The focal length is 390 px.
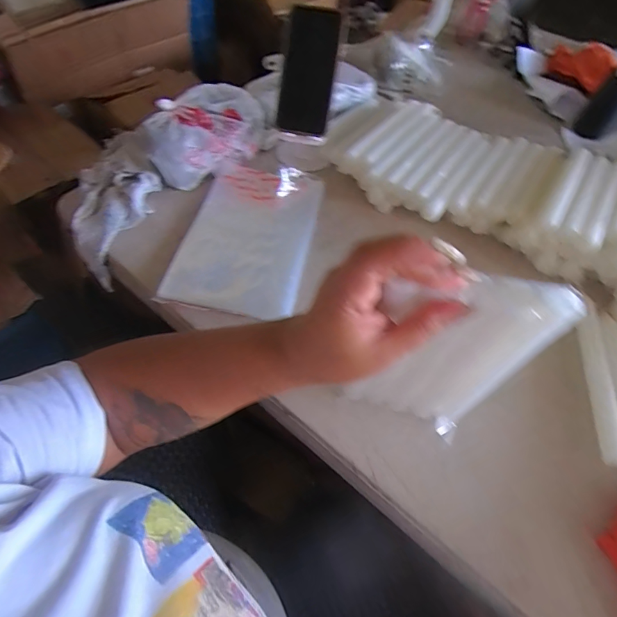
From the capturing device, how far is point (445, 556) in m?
0.34

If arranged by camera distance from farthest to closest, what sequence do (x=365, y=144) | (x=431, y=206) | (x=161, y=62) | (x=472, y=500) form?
(x=161, y=62) → (x=365, y=144) → (x=431, y=206) → (x=472, y=500)

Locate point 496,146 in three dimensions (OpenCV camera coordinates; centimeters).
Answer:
(29.2, -25.2, 61.4)

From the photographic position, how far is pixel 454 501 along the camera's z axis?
36.5cm

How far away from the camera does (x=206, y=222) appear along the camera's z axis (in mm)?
536

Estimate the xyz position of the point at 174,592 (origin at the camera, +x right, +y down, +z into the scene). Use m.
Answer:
(-0.075, 0.158, 0.220)

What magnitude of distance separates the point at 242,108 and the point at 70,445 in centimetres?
51.5

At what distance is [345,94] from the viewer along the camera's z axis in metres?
0.70

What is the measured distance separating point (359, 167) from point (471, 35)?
75.1 centimetres

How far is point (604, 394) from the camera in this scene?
40.6 cm

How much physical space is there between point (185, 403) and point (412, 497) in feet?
0.74

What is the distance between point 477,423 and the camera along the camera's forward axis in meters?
0.40

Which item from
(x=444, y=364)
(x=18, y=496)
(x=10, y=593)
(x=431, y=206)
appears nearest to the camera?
(x=10, y=593)

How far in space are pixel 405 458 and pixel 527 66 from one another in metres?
0.97

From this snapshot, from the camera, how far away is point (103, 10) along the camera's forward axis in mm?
1439

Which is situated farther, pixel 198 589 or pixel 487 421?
pixel 487 421

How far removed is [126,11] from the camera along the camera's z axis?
54.50 inches

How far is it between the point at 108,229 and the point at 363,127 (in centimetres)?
42.5

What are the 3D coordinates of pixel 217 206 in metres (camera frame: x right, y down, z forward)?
(-0.126, -0.143, 0.550)

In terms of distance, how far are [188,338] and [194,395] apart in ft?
0.16

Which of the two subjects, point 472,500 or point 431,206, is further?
point 431,206

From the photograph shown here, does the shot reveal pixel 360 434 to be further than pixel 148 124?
No

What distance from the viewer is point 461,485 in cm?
37.2
